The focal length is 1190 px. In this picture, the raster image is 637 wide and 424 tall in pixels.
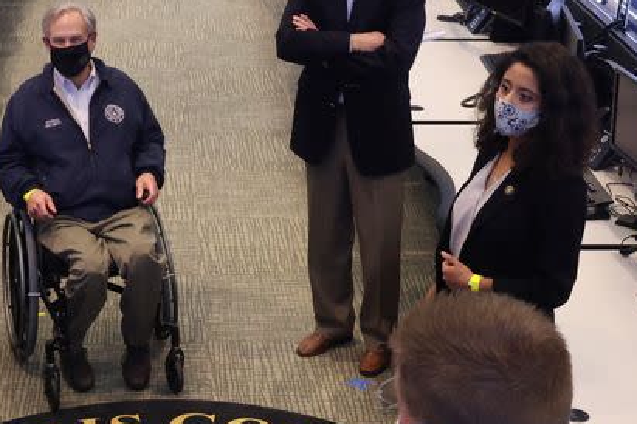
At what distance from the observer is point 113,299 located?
15.6 ft

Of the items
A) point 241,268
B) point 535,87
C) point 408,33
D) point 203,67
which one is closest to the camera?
point 535,87

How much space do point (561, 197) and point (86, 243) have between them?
1666 mm

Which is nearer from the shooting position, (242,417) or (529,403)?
(529,403)

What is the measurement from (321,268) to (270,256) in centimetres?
90

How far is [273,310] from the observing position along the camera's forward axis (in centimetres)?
472

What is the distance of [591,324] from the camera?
3.57 m

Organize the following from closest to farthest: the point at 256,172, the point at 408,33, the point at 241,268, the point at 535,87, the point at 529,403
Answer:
the point at 529,403 → the point at 535,87 → the point at 408,33 → the point at 241,268 → the point at 256,172

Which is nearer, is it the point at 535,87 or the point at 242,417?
the point at 535,87

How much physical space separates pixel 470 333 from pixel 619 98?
3071 mm

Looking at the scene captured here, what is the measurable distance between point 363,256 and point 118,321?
1.06m

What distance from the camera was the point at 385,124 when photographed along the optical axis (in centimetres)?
387

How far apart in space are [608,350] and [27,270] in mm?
1855

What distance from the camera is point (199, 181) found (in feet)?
19.0

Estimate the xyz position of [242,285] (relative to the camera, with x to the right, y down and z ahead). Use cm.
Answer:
(-31, 30, 488)

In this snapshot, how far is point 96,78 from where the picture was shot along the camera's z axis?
406 centimetres

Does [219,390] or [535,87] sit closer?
[535,87]

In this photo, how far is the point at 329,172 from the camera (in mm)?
4035

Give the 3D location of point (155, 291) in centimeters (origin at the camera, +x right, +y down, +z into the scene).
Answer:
(-55, 27, 400)

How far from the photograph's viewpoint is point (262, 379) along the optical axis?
4.28 m

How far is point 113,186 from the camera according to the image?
158 inches

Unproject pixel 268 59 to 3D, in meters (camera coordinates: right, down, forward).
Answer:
(-0.31, -0.95, 7.46)

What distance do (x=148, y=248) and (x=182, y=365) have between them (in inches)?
18.4
